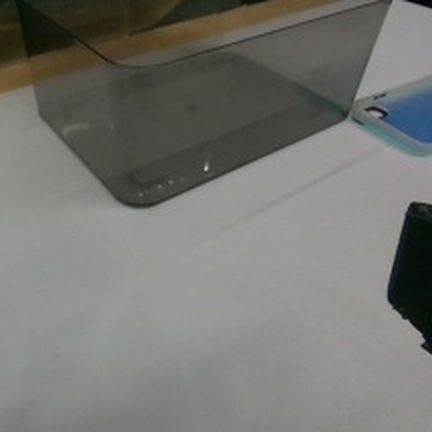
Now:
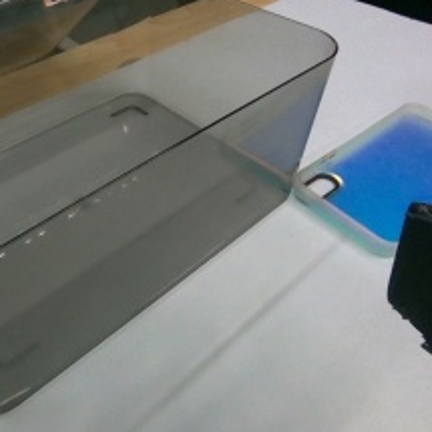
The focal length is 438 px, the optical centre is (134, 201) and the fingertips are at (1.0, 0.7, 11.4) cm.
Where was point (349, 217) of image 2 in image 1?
[395, 129]
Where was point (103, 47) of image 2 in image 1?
[195, 26]
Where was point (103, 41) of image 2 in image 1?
[194, 22]
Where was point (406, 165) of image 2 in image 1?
out of view
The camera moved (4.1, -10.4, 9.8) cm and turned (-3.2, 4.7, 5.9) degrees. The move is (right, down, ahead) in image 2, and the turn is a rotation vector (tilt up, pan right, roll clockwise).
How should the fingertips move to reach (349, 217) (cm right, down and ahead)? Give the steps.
In image 1: (395, 129)
Lens distortion: small
Corrected for the turn = (395, 129) rotated by (3.2, -4.7, -5.9) degrees = (342, 83)
Disparity in y = 83 - 217 = -134 px
Pixels from centre = 83 - 201 = -118 px
Depth = (focal length * move down - pixels from centre * move ahead) / disparity = (438 * (-10.4) - (-118) * 9.8) / (-134) = (-4555.2 - (-1156.4)) / (-134) = -3398.8 / (-134) = 25.4 cm
Right of the camera = (x - centre x) * depth / focal length = (349 - 134) * 25.4 / 438 = 12.5 cm
Down from the camera = (y - centre y) * depth / focal length = (217 - 201) * 25.4 / 438 = 0.9 cm
From the fingertips = (right, down, depth) - fingertips = (12.5, 0.9, 25.4) - (1.0, 0.7, 11.4) = (11.5, 0.2, 14.0) cm
Between the fingers? no
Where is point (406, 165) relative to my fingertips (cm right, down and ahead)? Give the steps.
In image 1: out of view, so can't triangulate
Depth: about 29.2 cm
Right of the camera: about 18.3 cm
Down from the camera: about -2.4 cm
From the fingertips = (right, down, depth) - fingertips = (18.3, -2.4, 29.2) - (1.0, 0.7, 11.4) = (17.3, -3.1, 17.8) cm
Between the fingers? no
